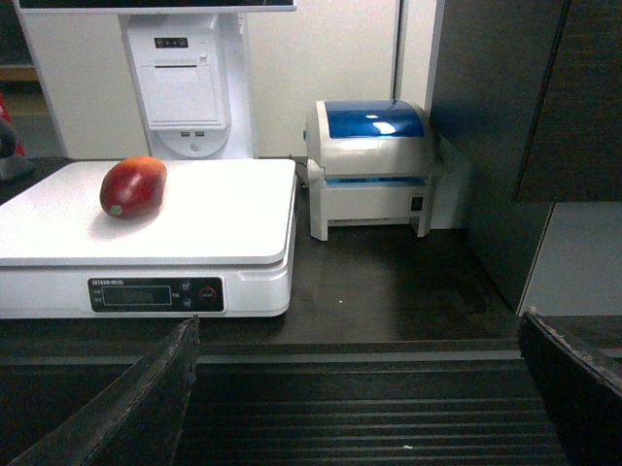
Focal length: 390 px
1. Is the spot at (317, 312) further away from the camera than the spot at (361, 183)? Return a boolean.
False
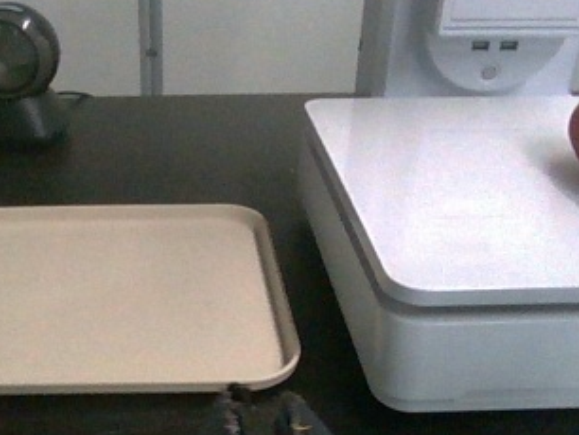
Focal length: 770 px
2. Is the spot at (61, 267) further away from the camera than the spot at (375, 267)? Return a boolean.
True
